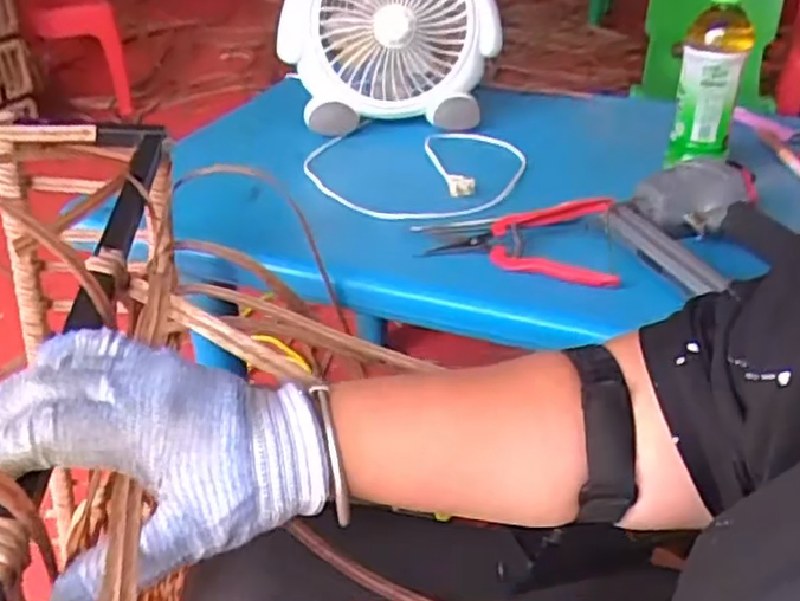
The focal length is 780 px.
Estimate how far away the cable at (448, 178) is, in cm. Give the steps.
Edge pixels: (304, 174), (527, 164)
Real span across the line of sight ≈ 25.0 cm
Apparent span = √((527 - 304)² + (174 - 164)²) = 223 px
Distance from the camera = focal length · real span / apparent span = 780 · 25.0 / 223 = 87.4 cm
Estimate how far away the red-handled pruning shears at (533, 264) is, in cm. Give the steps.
Edge pixels: (422, 228), (620, 284)
Real span across the line of sight ≈ 18.6 cm
Apparent span = √((620 - 422)² + (284 - 228)²) = 206 px
Distance from the camera = focal length · real span / apparent span = 780 · 18.6 / 206 = 70.4 cm
